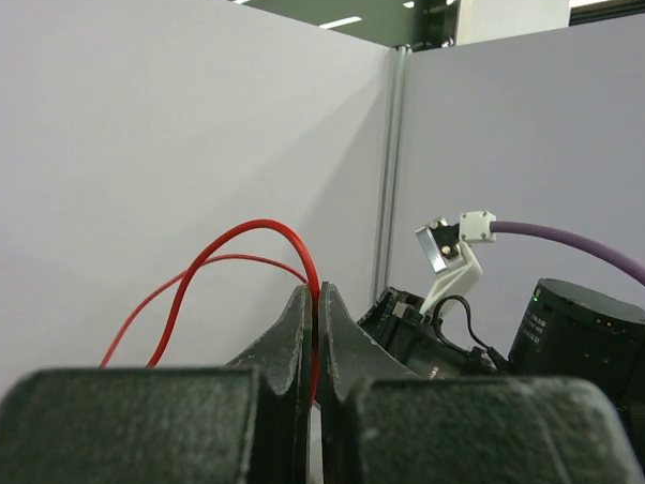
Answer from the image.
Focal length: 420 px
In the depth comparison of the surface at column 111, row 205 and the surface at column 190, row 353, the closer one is the surface at column 111, row 205.
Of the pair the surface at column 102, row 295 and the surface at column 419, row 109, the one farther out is the surface at column 419, row 109.
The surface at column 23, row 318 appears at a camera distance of 530 mm.
